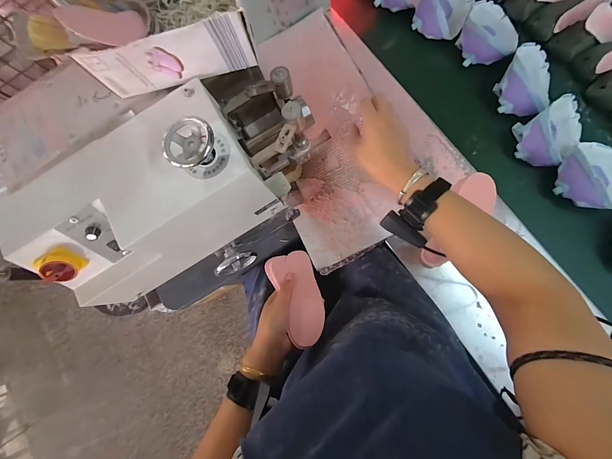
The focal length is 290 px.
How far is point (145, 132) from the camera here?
0.411 metres

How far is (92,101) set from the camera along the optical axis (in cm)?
45.9

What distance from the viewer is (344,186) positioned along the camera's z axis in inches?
25.25

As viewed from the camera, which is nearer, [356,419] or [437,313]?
[356,419]

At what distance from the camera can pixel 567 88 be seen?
25.11 inches

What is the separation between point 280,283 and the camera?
49.8 centimetres

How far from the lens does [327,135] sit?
54.5 cm

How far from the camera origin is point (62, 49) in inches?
13.99

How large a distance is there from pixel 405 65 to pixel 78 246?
0.778 metres

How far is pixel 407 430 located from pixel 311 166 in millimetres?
533

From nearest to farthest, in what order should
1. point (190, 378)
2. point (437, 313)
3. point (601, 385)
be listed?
1. point (601, 385)
2. point (437, 313)
3. point (190, 378)

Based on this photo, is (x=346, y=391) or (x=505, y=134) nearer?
(x=346, y=391)

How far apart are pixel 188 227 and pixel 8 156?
0.977 ft

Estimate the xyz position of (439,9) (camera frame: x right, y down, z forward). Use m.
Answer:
(0.305, -0.504, 0.657)

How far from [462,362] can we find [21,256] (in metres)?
0.703

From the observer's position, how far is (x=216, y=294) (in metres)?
1.373

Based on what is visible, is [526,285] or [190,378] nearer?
[526,285]

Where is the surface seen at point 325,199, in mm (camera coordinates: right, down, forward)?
(43, -67, 641)

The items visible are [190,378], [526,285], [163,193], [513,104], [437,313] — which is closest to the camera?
[526,285]

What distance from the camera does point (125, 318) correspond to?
4.589ft

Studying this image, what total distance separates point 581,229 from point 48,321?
82.47 inches

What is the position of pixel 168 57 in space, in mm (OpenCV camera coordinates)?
(-186, -232, 390)

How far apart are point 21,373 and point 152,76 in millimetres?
1867
